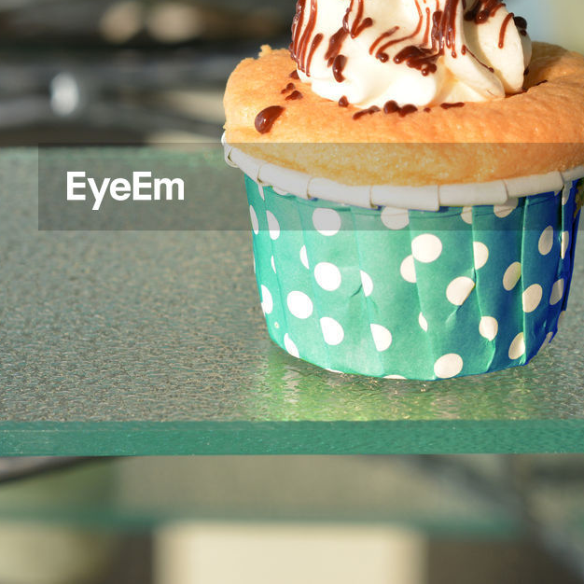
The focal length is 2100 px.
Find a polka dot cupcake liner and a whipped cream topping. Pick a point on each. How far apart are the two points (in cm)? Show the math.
Polka dot cupcake liner: at (413, 281), depth ≈ 35.8 cm
Whipped cream topping: at (406, 27), depth ≈ 37.2 cm
Offset across the image ≈ 4.4 cm
Depth offset = 37.2 - 35.8 = 1.4 cm
Straight-line distance = sqrt(offset across the image^2 + depth offset^2) = sqrt(4.4^2 + 1.4^2) = 4.6 cm
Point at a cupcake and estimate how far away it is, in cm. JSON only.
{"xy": [413, 168], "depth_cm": 35.1}
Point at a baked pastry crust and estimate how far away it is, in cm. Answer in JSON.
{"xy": [433, 132], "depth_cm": 35.3}
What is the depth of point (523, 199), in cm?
35.7
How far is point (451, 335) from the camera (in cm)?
35.9
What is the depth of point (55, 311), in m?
0.39
